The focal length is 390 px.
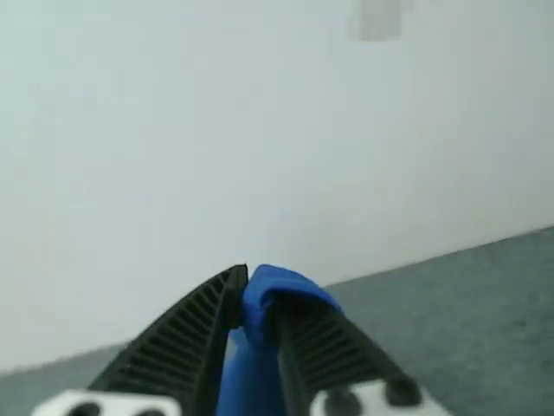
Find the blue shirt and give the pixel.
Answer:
(272, 277)

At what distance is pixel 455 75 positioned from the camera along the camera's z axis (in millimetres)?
507

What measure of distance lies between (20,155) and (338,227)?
41.4 cm

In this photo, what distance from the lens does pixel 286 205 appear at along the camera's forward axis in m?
0.54

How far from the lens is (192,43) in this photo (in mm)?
443

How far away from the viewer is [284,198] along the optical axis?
0.54 metres

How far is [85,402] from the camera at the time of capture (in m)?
0.07

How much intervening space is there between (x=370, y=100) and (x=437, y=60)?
0.10 m

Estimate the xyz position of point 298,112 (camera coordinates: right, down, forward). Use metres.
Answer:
(0.029, -0.122, 0.495)

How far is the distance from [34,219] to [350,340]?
50.4 centimetres

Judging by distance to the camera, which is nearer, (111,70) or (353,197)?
(111,70)

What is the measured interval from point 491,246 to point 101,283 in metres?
0.58

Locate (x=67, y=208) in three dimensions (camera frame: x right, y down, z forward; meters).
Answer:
(-0.259, -0.001, 0.489)

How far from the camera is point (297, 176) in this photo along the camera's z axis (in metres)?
0.53

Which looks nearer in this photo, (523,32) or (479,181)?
(523,32)

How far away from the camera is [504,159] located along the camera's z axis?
0.57 metres

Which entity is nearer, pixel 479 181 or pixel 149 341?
pixel 149 341

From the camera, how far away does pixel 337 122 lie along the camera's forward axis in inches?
20.02
